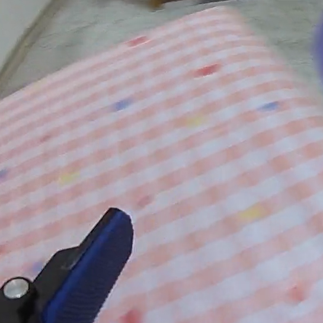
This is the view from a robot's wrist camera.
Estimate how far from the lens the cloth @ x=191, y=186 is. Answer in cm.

about 29.3 cm

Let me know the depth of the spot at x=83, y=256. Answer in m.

about 0.098 m

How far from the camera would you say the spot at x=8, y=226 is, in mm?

about 333 mm

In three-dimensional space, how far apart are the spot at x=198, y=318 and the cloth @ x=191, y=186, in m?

about 0.107 m

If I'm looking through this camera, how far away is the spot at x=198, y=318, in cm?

about 22.8 cm

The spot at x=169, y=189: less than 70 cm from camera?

yes

